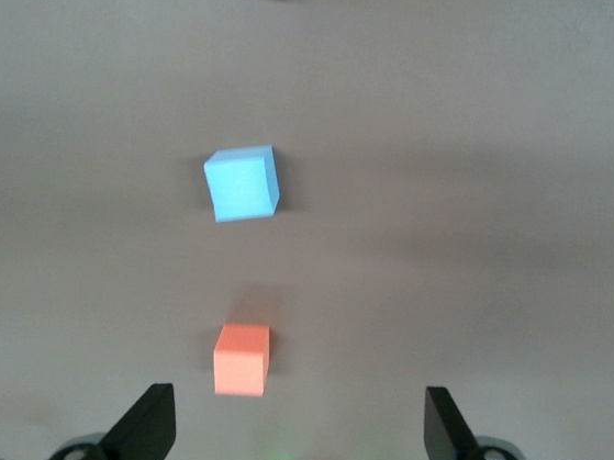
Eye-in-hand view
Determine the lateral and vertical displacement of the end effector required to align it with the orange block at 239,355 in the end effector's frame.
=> 9.7 cm left; 11.7 cm down
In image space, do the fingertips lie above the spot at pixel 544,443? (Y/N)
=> Y
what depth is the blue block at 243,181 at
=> 42.0 cm
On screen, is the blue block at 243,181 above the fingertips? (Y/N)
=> Y
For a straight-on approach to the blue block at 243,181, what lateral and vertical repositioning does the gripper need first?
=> 7.4 cm left; 8.8 cm up
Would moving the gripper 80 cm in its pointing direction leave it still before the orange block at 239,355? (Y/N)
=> N
